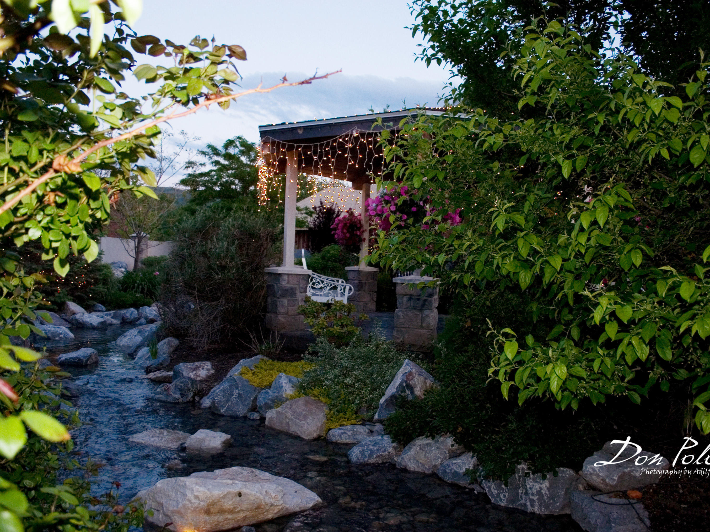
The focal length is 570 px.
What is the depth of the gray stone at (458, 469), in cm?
457.0
